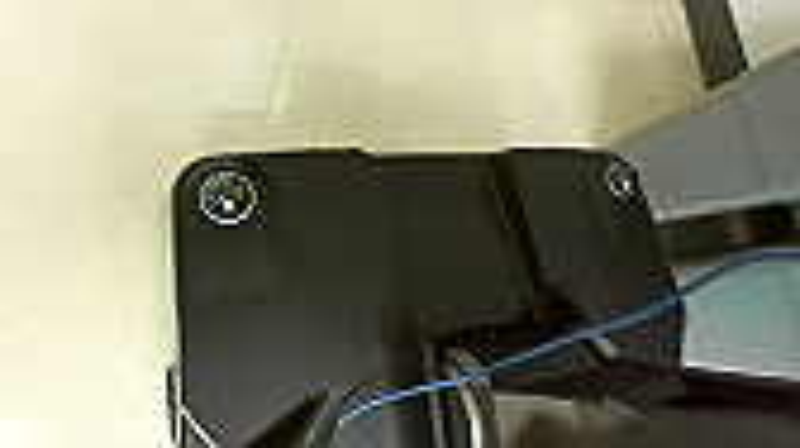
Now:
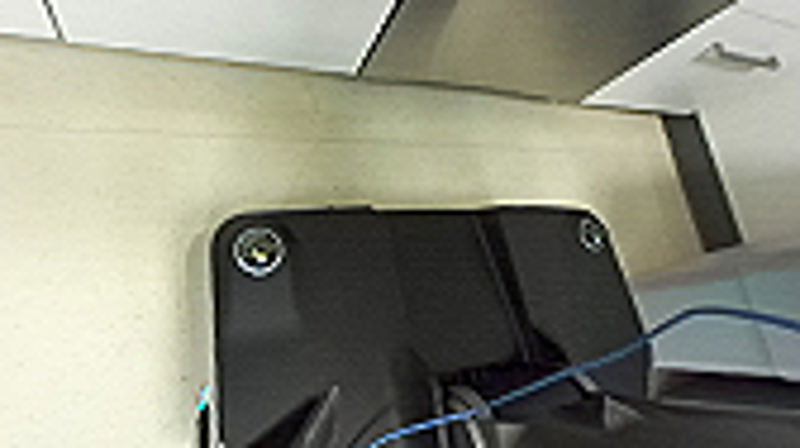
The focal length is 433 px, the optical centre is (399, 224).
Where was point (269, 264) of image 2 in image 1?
[238, 213]
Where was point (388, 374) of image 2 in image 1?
[375, 336]
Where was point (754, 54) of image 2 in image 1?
out of view
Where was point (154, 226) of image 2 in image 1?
[137, 176]
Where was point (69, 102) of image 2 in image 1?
[37, 41]
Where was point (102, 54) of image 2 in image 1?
out of view
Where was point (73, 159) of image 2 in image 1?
[46, 104]
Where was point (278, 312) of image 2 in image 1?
[250, 267]
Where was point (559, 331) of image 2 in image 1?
[577, 289]
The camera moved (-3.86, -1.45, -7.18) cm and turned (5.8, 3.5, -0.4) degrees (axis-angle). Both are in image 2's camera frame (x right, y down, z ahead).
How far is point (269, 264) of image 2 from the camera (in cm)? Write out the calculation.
Match in image 1: (238, 213)
Lens distortion: small
Without the rotation = (238, 213) rotated by (-5.8, -3.5, 0.4) degrees = (207, 256)
Parallax in x = 207 - 269 = -62 px
Pixels from centre = 207 - 399 = -192 px
Depth = (focal length * move right - pixels from centre * move ahead) / parallax = (433 * (-3.86) - (-192) * (-7.18)) / (-62) = (-1671.38 - 1378.56) / (-62) = -3049.94 / (-62) = 49.2 cm
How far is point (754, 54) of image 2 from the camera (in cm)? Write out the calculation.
Match in image 1: out of view, so can't triangulate
Depth by eye ≈ 103.4 cm
